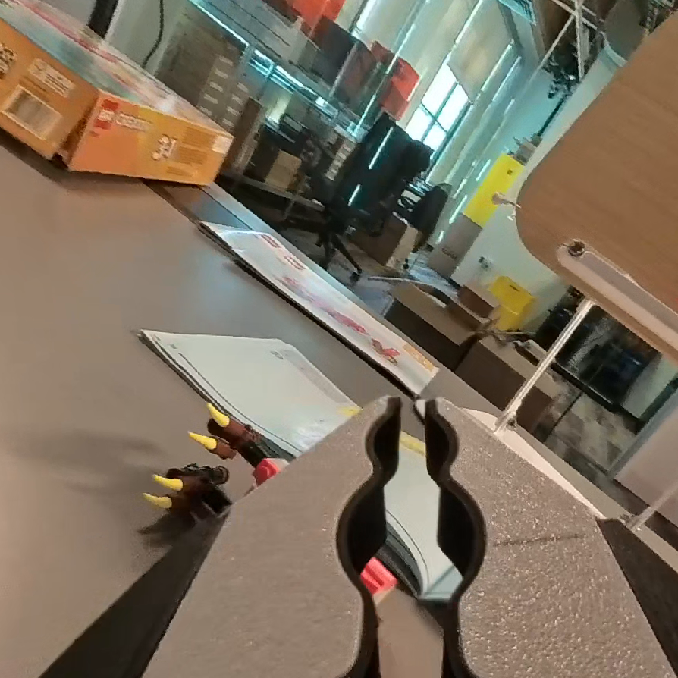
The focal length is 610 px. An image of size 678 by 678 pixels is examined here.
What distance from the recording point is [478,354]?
2948mm

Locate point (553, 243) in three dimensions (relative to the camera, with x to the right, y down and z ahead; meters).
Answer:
(0.167, -0.067, 0.471)

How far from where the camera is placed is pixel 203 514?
0.759 ft

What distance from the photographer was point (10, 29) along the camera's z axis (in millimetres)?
482

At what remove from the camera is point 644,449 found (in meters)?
3.686

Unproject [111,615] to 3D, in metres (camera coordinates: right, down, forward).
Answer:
(-0.029, 0.037, 0.078)

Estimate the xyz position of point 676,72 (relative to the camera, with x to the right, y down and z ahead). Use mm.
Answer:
(257, -192, 476)

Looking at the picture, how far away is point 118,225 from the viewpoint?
1.529 ft

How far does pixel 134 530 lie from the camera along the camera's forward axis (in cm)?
20.8

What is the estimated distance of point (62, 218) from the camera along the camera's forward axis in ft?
1.376

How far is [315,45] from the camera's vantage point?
169.56 inches

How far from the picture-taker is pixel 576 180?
479 millimetres
